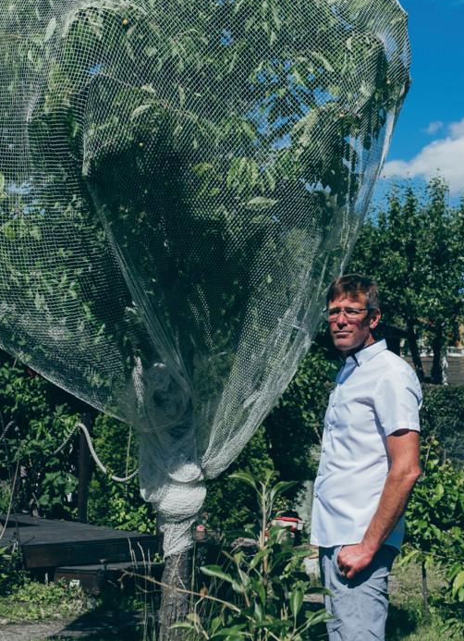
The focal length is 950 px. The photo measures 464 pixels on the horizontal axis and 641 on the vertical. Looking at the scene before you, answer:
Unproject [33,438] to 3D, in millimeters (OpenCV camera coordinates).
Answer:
(-1864, 1112, 9077)

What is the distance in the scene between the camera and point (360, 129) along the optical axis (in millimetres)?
4208

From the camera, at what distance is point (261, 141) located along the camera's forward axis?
4.07m

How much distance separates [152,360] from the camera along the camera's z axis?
15.2 feet

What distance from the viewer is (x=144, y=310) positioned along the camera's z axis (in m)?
4.34

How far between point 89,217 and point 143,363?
81 centimetres

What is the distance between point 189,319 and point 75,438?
5.33 metres

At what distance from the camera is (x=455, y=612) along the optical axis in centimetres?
504

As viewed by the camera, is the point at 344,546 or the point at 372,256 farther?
the point at 372,256

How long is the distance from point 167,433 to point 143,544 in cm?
267

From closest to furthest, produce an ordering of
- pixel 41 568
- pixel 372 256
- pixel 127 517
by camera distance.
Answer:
pixel 41 568 → pixel 127 517 → pixel 372 256

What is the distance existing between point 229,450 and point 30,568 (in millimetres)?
2585

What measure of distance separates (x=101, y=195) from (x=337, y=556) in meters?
1.85

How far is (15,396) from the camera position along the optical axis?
29.7ft

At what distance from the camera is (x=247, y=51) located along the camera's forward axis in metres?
4.00

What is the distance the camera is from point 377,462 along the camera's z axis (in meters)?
3.17

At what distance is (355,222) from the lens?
4.50m

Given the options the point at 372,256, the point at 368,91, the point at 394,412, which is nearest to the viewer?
the point at 394,412

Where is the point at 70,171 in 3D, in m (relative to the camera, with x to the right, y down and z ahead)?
(-0.69, -0.64, 4.08)

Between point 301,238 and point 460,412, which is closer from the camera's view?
point 301,238

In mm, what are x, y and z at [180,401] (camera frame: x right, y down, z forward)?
(-252, 401, 4726)

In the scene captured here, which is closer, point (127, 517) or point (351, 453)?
point (351, 453)

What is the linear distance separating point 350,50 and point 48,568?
447cm
